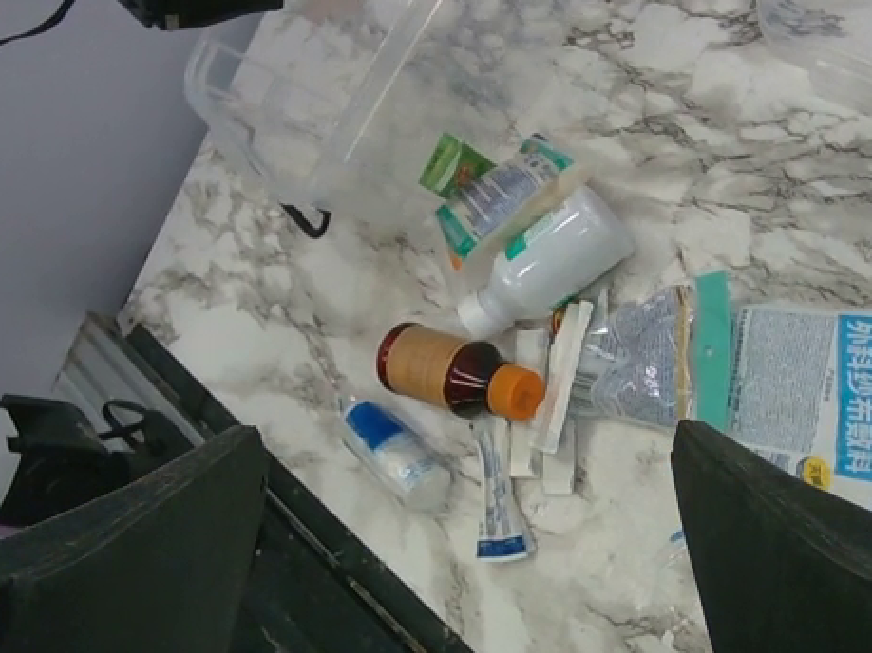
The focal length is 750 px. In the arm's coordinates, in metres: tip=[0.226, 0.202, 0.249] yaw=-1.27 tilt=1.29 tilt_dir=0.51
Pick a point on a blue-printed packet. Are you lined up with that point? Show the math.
Blue-printed packet: pixel (825, 401)
Going straight down, the gripper lands at: (789, 528)
Offset right in the picture ≈ 0.028 m
Offset up in the picture ≈ 0.049 m
Picture right, in the arm's axes = (cos(yaw), sin(yaw)) = (cos(-1.27), sin(-1.27)) = (0.296, -0.955)
Picture up, in the arm's axes = (-sin(yaw), cos(yaw)) = (0.955, 0.296)
Move = offset right × picture right + offset up × picture up = 0.028 × (0.296, -0.955) + 0.049 × (0.955, 0.296) = (0.055, -0.012) m
Goal = tip + move = (0.226, 0.202) + (0.055, -0.012) = (0.281, 0.190) m
Distance to move = √(0.055² + (-0.012)²) = 0.056 m
Lined up (within 0.02 m)? 0.056 ≥ 0.02, so no
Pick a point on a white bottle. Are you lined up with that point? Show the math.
White bottle: pixel (549, 259)
Going straight down, the gripper lands at: (789, 528)
Offset right in the picture ≈ -0.091 m
Offset up in the picture ≈ 0.140 m
Picture right, in the arm's axes = (cos(yaw), sin(yaw)) = (cos(-1.27), sin(-1.27)) = (0.296, -0.955)
Picture up, in the arm's axes = (-sin(yaw), cos(yaw)) = (0.955, 0.296)
Move = offset right × picture right + offset up × picture up = -0.091 × (0.296, -0.955) + 0.140 × (0.955, 0.296) = (0.107, 0.128) m
Goal = tip + move = (0.226, 0.202) + (0.107, 0.128) = (0.333, 0.330) m
Distance to move = √(0.107² + 0.128²) = 0.167 m
Lined up (within 0.02 m)? 0.167 ≥ 0.02, so no
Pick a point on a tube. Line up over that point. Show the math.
Tube: pixel (496, 505)
Going straight down, the gripper lands at: (789, 528)
Offset right in the picture ≈ -0.151 m
Offset up in the picture ≈ 0.022 m
Picture right, in the arm's axes = (cos(yaw), sin(yaw)) = (cos(-1.27), sin(-1.27)) = (0.296, -0.955)
Picture up, in the arm's axes = (-sin(yaw), cos(yaw)) = (0.955, 0.296)
Move = offset right × picture right + offset up × picture up = -0.151 × (0.296, -0.955) + 0.022 × (0.955, 0.296) = (-0.024, 0.151) m
Goal = tip + move = (0.226, 0.202) + (-0.024, 0.151) = (0.202, 0.353) m
Distance to move = √((-0.024)² + 0.151²) = 0.153 m
Lined up before the move (within 0.02 m)? 0.153 ≥ 0.02, so no
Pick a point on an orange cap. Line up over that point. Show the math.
Orange cap: pixel (517, 391)
Going straight down, the gripper lands at: (789, 528)
Offset right in the picture ≈ -0.121 m
Offset up in the picture ≈ 0.076 m
Picture right, in the arm's axes = (cos(yaw), sin(yaw)) = (cos(-1.27), sin(-1.27)) = (0.296, -0.955)
Picture up, in the arm's axes = (-sin(yaw), cos(yaw)) = (0.955, 0.296)
Move = offset right × picture right + offset up × picture up = -0.121 × (0.296, -0.955) + 0.076 × (0.955, 0.296) = (0.037, 0.138) m
Goal = tip + move = (0.226, 0.202) + (0.037, 0.138) = (0.263, 0.340) m
Distance to move = √(0.037² + 0.138²) = 0.143 m
Lined up before the move (within 0.02 m)? 0.143 ≥ 0.02, so no
